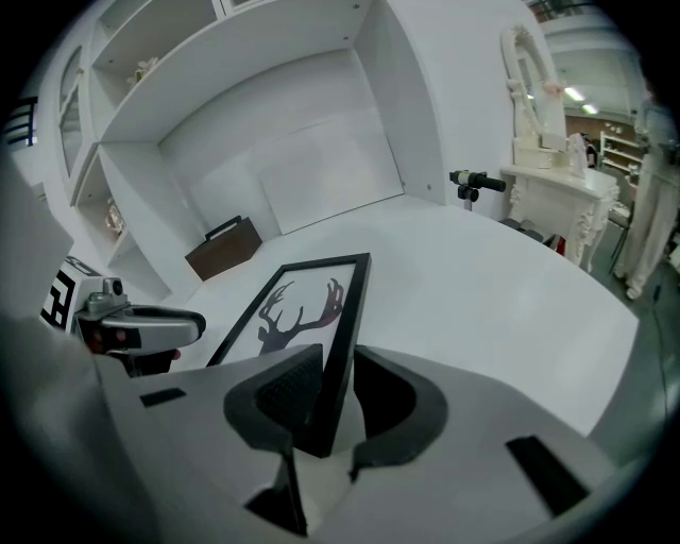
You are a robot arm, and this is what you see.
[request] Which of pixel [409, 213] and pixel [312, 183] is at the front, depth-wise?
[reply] Pixel [409, 213]
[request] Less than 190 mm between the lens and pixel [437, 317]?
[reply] Yes
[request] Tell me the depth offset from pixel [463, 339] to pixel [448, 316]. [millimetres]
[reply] 21 mm
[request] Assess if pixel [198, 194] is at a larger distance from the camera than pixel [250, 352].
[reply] Yes
